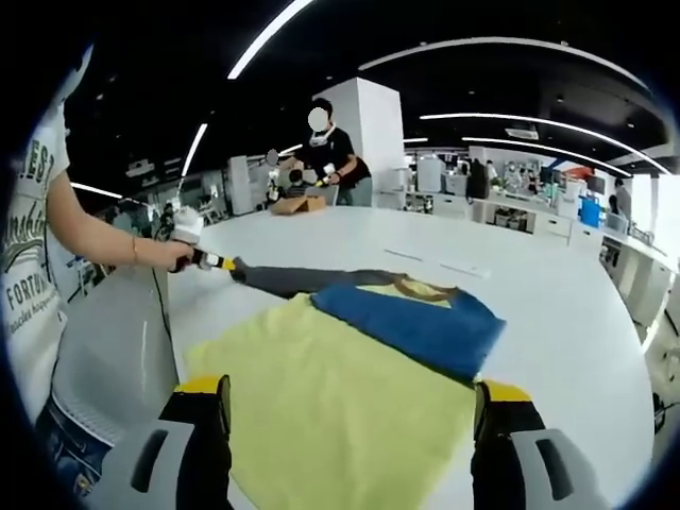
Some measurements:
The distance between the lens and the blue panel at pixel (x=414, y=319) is 333 mm.
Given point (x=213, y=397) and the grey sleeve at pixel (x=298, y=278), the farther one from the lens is the grey sleeve at pixel (x=298, y=278).
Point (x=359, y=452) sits 159 mm from the camera.
